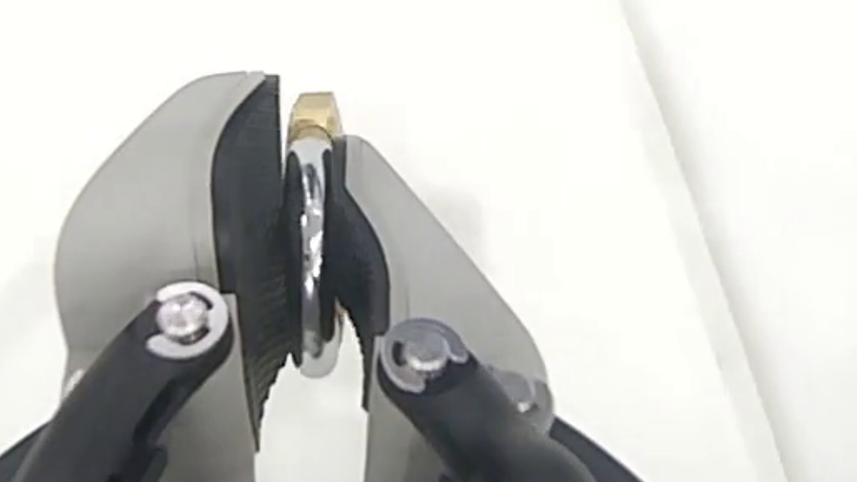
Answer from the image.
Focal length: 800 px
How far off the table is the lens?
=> roughly 183 millimeters
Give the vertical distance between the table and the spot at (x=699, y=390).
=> roughly 0 millimeters
